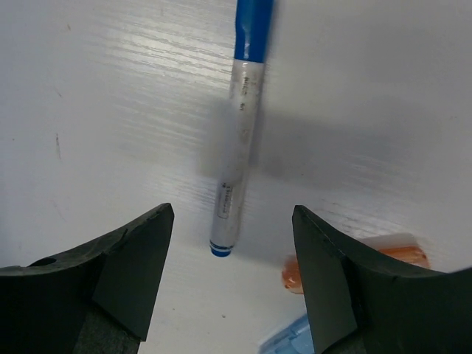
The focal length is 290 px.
**Ignoring left-right and up-down, how far ahead of the fingers along the gripper's pointing direction is the pen at 240,125?**
3.5 centimeters

